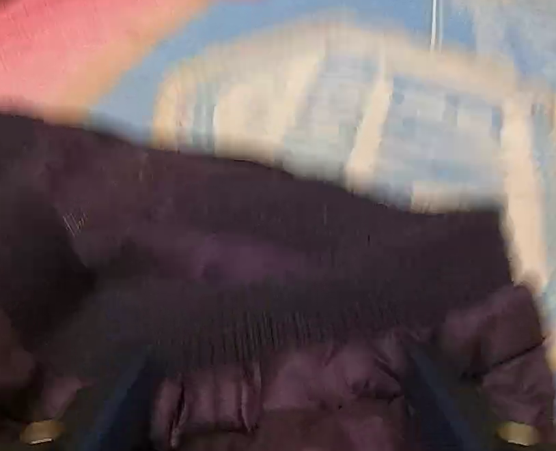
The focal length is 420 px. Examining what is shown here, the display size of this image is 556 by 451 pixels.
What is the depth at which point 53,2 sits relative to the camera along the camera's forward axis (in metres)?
0.431

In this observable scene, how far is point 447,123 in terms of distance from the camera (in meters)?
0.301

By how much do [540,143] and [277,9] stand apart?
306mm

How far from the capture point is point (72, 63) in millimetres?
344

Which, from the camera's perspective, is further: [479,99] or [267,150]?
[479,99]

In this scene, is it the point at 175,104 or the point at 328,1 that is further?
the point at 328,1

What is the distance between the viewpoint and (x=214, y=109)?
29.8 cm

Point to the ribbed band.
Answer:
(273,312)

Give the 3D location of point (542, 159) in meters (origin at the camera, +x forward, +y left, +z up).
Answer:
(0.283, -0.213, 0.054)

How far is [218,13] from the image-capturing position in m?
0.406

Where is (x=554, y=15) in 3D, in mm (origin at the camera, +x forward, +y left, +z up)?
(539, -485, 371)

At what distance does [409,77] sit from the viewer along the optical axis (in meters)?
0.340

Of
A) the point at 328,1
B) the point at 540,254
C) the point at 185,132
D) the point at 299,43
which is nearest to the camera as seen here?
the point at 540,254

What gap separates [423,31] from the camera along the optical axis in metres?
0.412

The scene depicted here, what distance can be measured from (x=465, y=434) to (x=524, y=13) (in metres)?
0.682

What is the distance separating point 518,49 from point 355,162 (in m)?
0.336

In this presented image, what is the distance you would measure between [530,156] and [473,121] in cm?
5.6

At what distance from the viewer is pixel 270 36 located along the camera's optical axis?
0.376m
